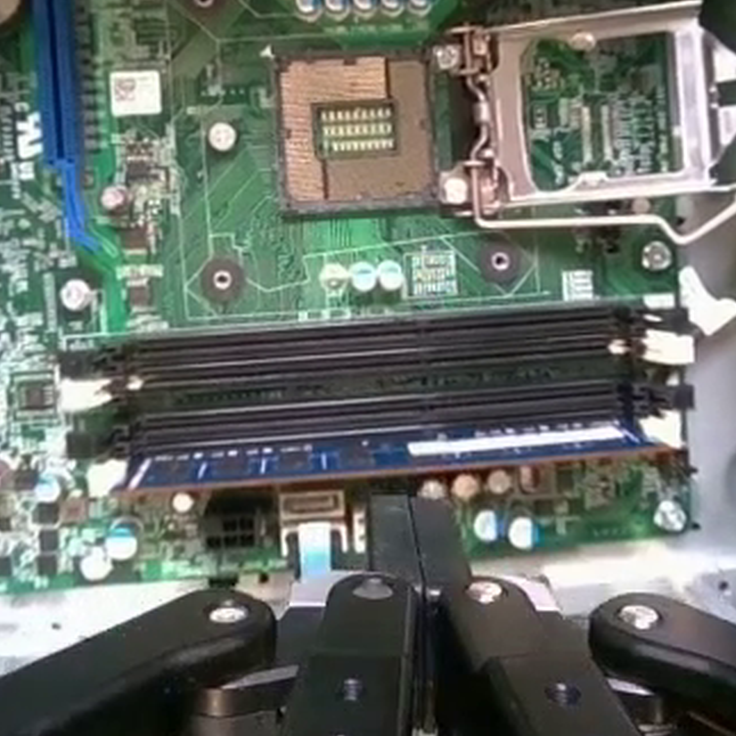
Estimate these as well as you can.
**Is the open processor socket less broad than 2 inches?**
yes

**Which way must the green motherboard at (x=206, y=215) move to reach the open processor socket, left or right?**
right

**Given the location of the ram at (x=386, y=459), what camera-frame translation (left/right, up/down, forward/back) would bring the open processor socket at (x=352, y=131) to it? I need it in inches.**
0.3 inches right, 3.3 inches down, 0.6 inches back

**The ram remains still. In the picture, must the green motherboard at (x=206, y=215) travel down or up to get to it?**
down

